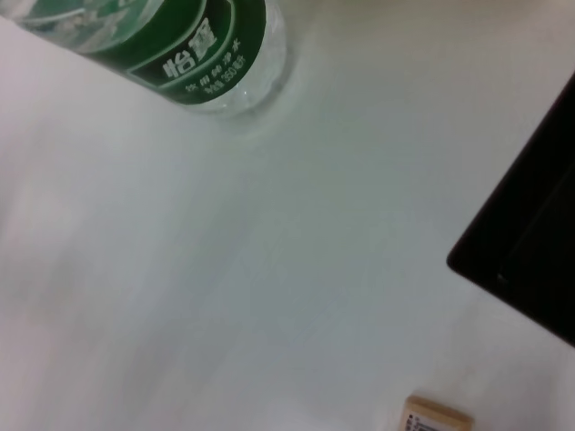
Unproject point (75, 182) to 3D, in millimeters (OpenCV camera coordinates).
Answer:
(-106, -17, 279)

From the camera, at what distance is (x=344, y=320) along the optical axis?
0.697 ft

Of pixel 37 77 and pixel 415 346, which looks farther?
pixel 37 77

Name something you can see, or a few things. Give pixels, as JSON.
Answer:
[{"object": "eraser", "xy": [438, 422]}]

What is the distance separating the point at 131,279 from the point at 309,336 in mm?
92

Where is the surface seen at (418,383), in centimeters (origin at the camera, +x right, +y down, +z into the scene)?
(4.7, 6.0, 19.8)

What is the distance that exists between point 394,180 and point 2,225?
0.692 feet

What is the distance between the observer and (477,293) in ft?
0.64

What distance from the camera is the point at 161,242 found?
0.25m

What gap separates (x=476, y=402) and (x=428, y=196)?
7.4 cm

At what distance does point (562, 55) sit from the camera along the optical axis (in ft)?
0.63

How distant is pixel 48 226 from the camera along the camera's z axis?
0.28 meters

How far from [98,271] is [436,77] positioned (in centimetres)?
17.6

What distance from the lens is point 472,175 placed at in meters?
0.20

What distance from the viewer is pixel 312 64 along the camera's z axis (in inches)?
9.09

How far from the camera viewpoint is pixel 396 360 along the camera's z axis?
0.20 m

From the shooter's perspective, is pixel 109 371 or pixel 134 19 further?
pixel 109 371

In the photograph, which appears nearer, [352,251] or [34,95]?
[352,251]
